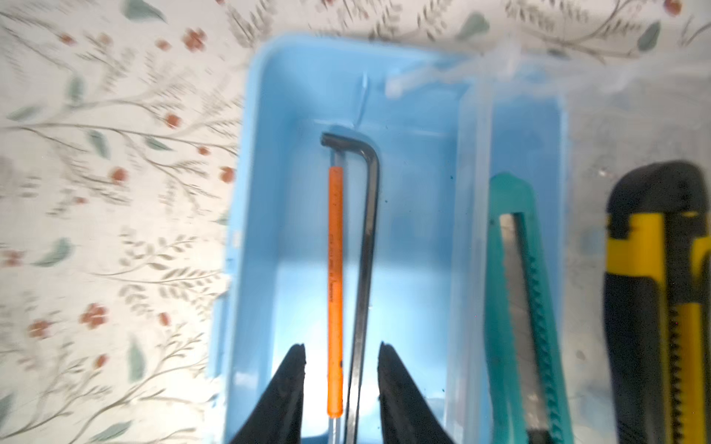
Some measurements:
Input: Towing the teal utility knife at (x=520, y=269) and the orange hex key at (x=335, y=269) away from the lens together, is the orange hex key at (x=335, y=269) the trailing one?
(A) yes (B) no
Output: B
Input: If you trim the photo inward from its right edge, which gets cut off first, the orange hex key at (x=335, y=269) or the teal utility knife at (x=520, y=269)?
(A) the orange hex key (B) the teal utility knife
Output: B
Input: Suppose the right side of the image were blacked out. Would the teal utility knife at (x=520, y=269) be hidden?
(A) no (B) yes
Output: B
Input: Would the teal utility knife at (x=520, y=269) need a longer hook than the black hex key at (x=365, y=249) to pull it in to the camera?
(A) no (B) yes
Output: A
